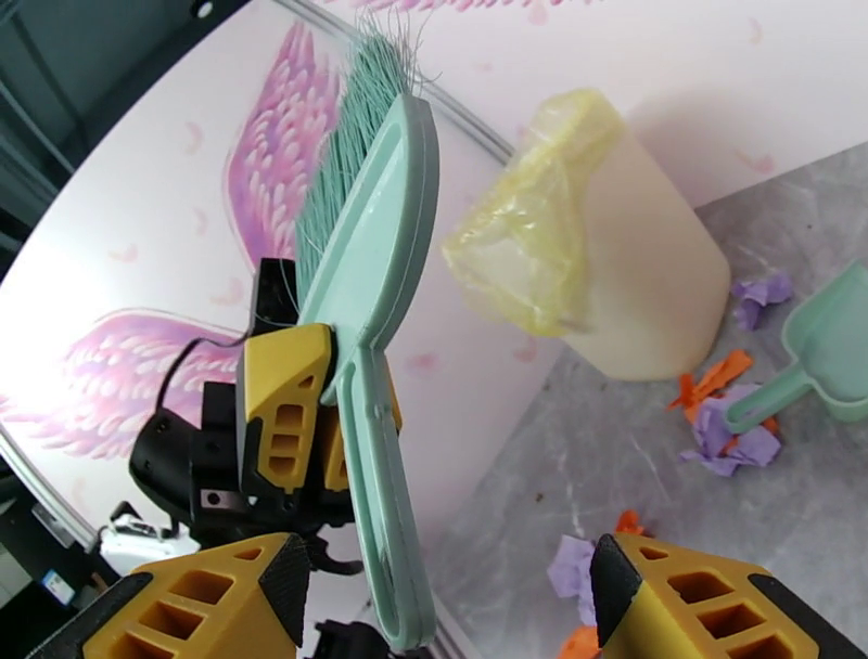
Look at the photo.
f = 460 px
Operator: I need to line up with the mint-green plastic dustpan at 824,335. How far sideways? Use centimeters. Return JSON. Use signs: + is right.
Robot: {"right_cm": 33.1}
Operator: Robot, how far forward along the gripper's axis is the mint-green plastic dustpan at 824,335 from your fingertips? Use centimeters. Return JSON.
Robot: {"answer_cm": 20.1}
